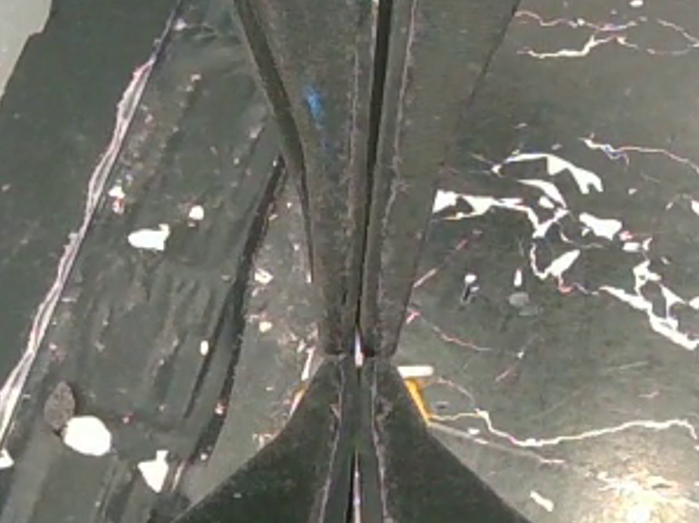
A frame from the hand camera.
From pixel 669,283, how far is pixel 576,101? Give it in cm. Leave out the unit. 7.8
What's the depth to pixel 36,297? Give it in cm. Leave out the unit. 34.6
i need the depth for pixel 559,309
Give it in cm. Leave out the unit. 32.3
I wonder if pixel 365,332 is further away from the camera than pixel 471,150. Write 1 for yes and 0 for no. 0
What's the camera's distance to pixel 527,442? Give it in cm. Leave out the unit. 31.1
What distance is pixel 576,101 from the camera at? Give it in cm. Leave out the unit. 34.5
